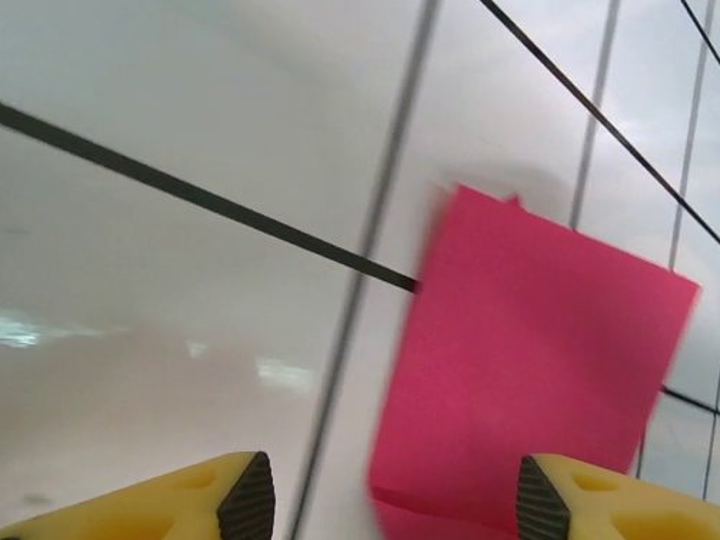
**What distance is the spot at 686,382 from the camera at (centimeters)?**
30.6 cm.

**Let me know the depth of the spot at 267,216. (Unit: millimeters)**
137 mm.

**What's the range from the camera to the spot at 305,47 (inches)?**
5.6 in.

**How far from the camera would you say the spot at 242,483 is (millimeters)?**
81 mm.

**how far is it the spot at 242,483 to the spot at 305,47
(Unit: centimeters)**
10.6 cm.

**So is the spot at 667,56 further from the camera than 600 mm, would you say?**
Nope.

